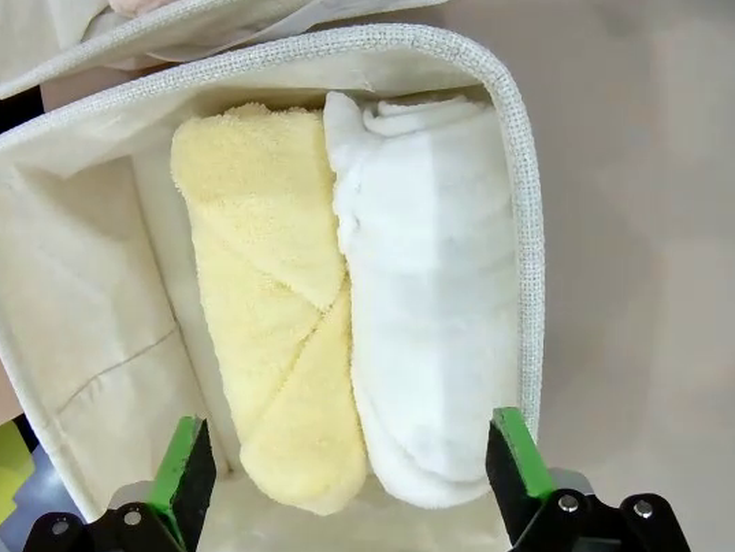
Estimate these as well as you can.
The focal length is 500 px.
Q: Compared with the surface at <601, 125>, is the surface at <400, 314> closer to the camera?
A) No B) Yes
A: B
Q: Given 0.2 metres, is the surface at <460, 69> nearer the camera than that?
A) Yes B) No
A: A
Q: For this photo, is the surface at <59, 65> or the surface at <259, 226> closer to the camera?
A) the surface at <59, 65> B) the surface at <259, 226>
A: A
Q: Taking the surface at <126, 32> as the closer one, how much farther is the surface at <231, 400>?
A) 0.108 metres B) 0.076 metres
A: A
